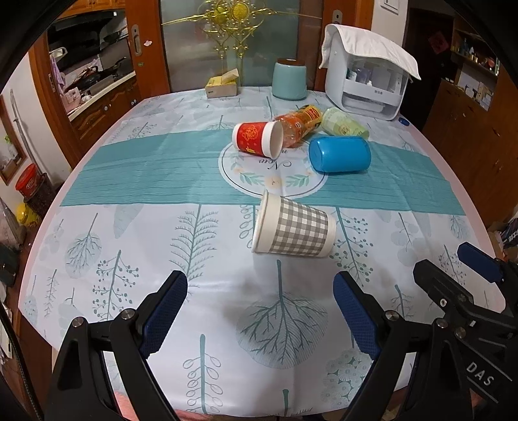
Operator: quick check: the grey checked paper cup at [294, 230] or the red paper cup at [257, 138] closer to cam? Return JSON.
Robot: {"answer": "grey checked paper cup"}
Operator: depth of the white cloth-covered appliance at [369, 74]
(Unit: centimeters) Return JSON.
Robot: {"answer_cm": 41.6}
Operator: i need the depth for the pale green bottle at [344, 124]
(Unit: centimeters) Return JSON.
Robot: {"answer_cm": 35.9}
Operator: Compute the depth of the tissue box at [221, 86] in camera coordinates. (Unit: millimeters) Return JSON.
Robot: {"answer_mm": 525}
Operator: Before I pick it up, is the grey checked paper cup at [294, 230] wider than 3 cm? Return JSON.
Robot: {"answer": true}
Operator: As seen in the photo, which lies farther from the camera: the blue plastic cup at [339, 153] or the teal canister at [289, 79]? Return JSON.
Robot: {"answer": "teal canister"}
